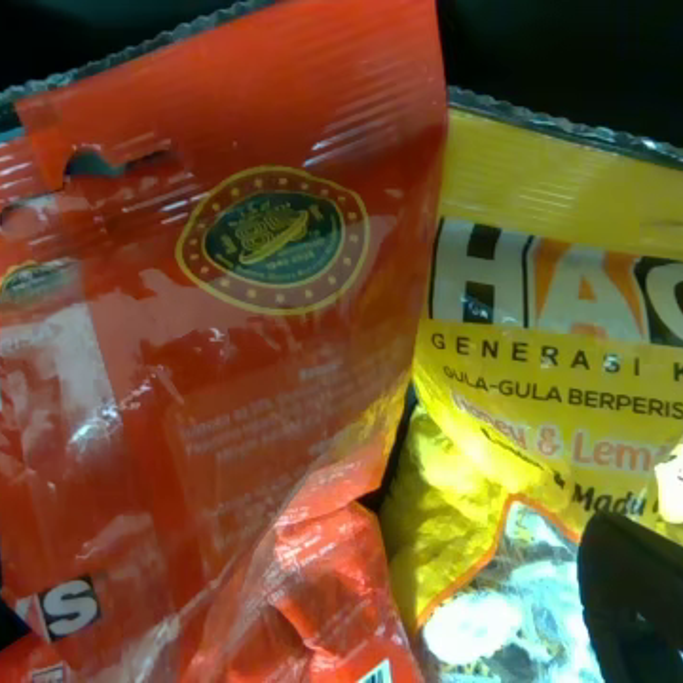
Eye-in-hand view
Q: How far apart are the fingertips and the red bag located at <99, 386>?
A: 3.8 centimeters
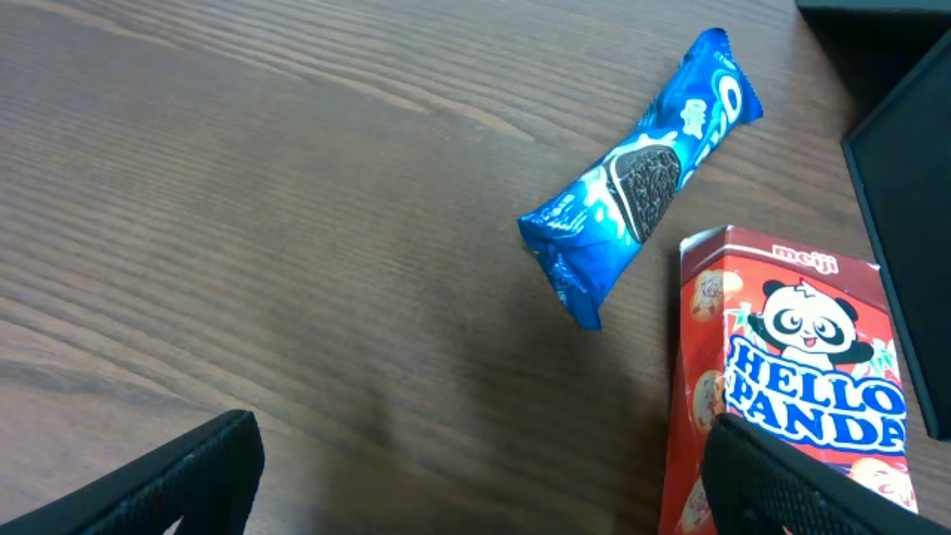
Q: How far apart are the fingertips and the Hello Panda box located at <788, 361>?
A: 11.9 centimeters
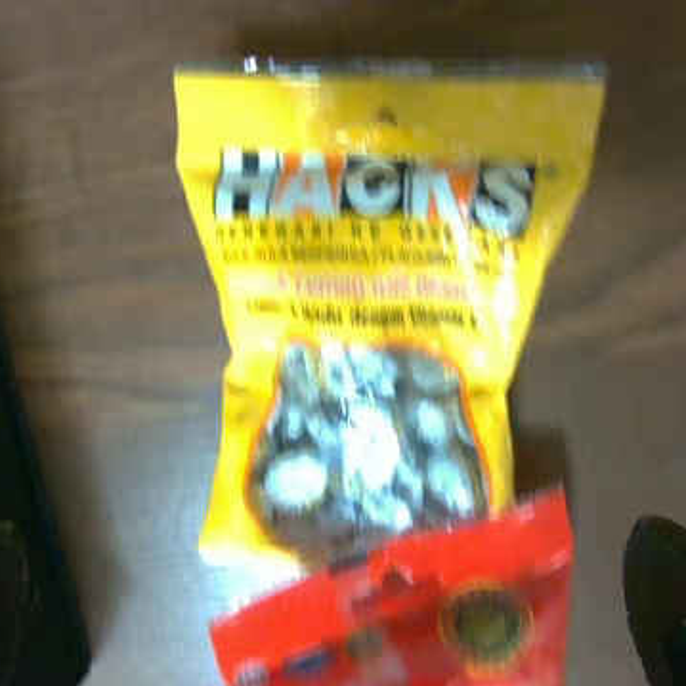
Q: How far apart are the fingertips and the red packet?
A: 10.4 centimeters
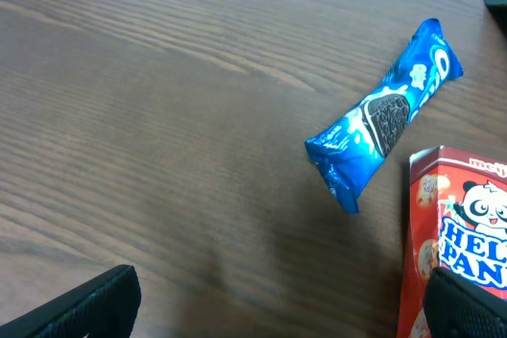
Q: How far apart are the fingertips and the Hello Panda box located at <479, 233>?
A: 12.0 centimeters
